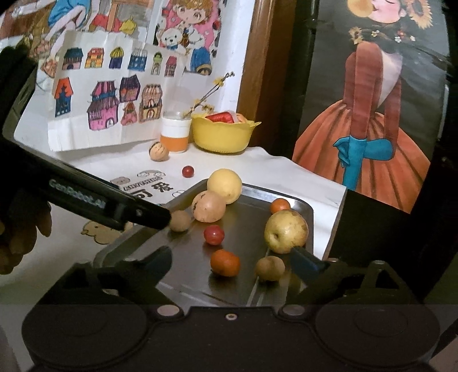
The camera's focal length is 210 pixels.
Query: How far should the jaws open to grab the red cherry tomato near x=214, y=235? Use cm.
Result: Around 2.4 centimeters, I'd say.
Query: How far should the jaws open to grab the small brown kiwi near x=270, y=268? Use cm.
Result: Around 3.0 centimeters, I'd say.
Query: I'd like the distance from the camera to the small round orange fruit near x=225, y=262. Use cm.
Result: That's 19.6 centimeters.
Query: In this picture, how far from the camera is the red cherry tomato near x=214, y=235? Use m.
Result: Roughly 0.243 meters.
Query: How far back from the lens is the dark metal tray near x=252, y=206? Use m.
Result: Approximately 0.352 meters.
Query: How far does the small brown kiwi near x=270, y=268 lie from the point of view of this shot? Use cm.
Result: 19.7 centimeters, roughly.
